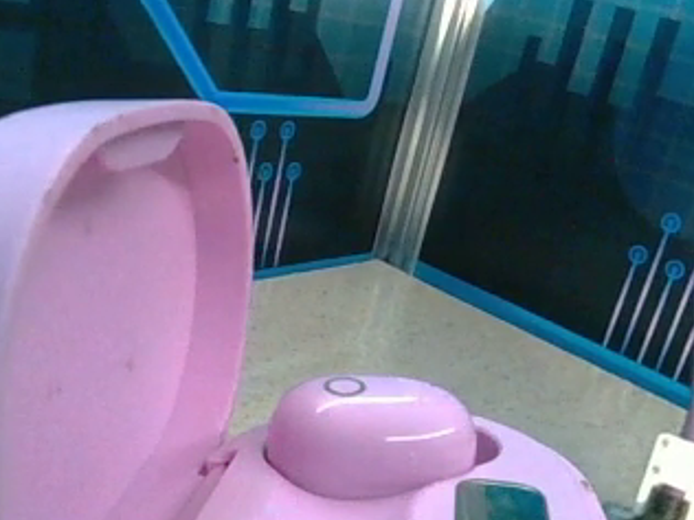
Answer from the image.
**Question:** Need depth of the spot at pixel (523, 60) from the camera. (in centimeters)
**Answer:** Roughly 84.6 cm.

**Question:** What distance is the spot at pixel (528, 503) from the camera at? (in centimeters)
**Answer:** Roughly 7.7 cm from the viewpoint.

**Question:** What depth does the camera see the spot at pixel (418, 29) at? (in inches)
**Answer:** 34.1 in.

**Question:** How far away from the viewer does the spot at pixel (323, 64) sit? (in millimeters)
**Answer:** The camera is 785 mm from the spot at pixel (323, 64).

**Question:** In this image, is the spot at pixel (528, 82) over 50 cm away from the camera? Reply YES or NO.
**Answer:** YES

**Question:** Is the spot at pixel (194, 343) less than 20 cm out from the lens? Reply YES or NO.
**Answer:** YES

